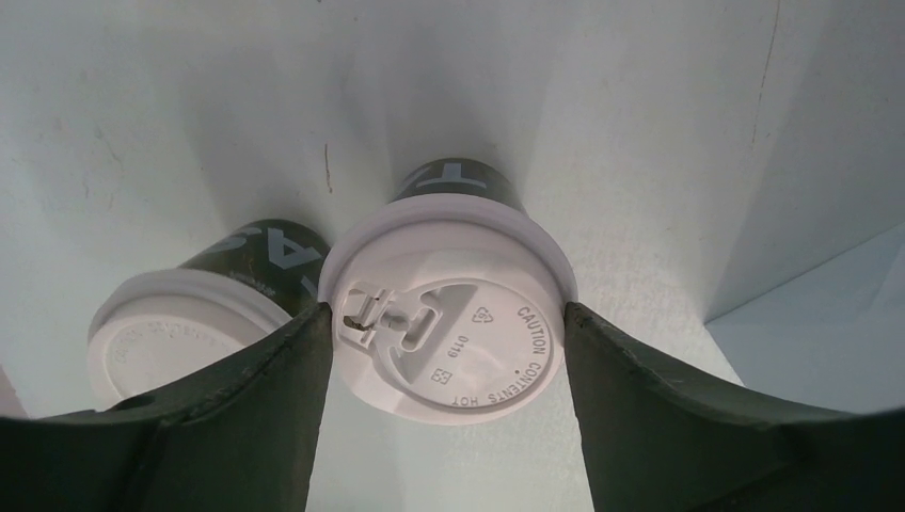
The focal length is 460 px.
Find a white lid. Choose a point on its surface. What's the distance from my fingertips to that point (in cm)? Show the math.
Where the fingertips would meet: at (450, 312), depth ≈ 14.9 cm
White lid: at (180, 317), depth ≈ 15.6 cm
Forward = object depth − fingertip depth = 15.6 − 14.9 = 0.7 cm
Right of the fingertips ≈ -9.2 cm
Down from the fingertips ≈ 0.3 cm
Distance = √(forward² + right² + down²) = √(0.7² + (-9.2)² + 0.3²) = 9.2 cm
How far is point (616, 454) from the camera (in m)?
0.099
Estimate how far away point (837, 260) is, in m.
0.237
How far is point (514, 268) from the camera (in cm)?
13.4
